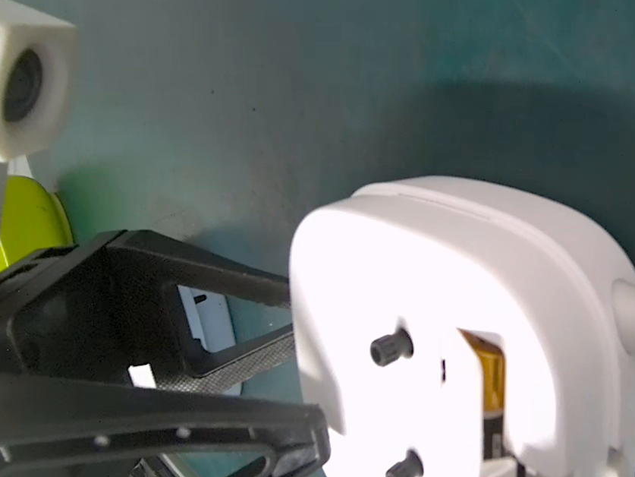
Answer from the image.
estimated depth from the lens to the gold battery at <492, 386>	9.3 centimeters
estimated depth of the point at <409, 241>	10.4 centimeters
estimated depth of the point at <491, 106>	12.4 centimeters
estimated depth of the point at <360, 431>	13.5 centimeters
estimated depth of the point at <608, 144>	9.9 centimeters
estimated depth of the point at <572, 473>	8.5 centimeters
